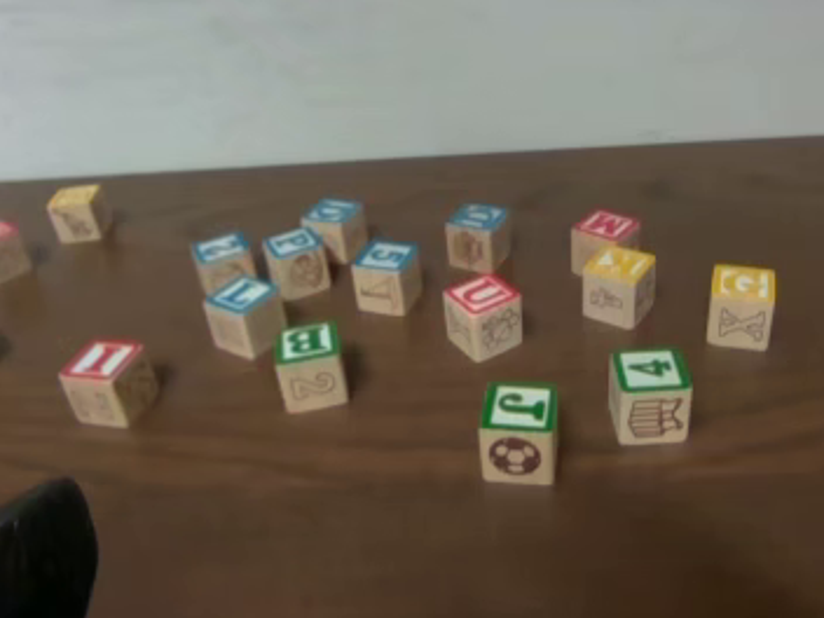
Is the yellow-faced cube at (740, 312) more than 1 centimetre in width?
yes
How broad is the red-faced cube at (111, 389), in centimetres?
4 centimetres
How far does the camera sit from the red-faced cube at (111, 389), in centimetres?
36 centimetres
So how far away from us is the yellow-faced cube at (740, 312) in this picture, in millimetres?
377 millimetres
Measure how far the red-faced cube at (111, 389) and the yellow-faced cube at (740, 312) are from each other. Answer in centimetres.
31 centimetres
